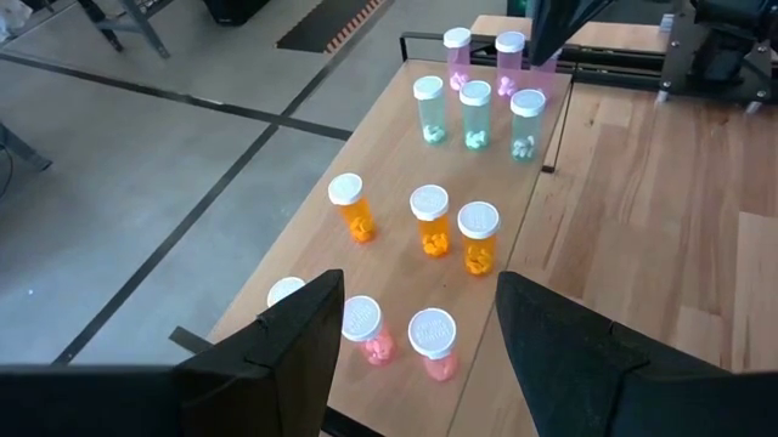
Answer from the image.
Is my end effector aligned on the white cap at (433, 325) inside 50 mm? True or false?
false
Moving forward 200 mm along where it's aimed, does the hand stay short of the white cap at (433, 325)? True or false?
false
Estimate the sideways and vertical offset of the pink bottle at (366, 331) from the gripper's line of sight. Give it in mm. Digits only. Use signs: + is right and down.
[-25, 83]
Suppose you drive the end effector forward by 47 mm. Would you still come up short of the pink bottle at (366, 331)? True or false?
true
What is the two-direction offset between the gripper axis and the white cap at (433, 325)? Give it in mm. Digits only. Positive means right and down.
[13, 76]
